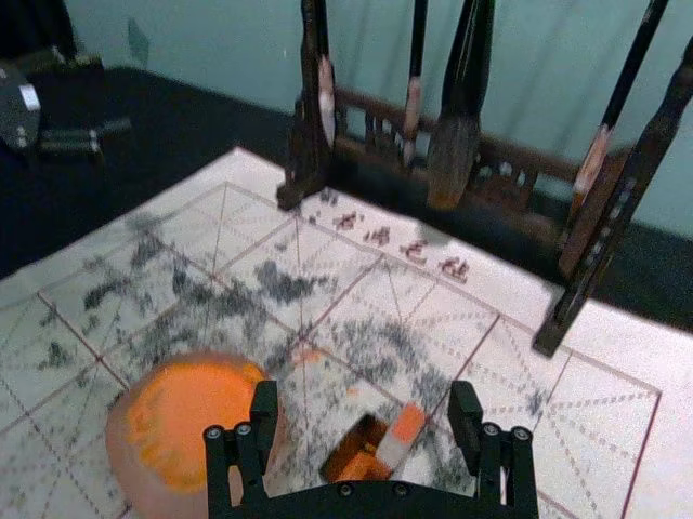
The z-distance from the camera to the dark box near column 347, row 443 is 20.5 centimeters.
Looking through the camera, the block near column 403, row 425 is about 16.9 centimeters away.
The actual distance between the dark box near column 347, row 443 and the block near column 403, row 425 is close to 4.8 centimeters.
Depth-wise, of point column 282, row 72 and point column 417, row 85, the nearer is point column 417, row 85.
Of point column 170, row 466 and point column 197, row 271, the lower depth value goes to point column 170, row 466.
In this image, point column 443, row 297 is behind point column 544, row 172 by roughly 5.4 centimeters.
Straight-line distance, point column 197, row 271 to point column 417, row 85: 22.1 centimeters.
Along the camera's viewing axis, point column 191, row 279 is 34.4 centimeters out.
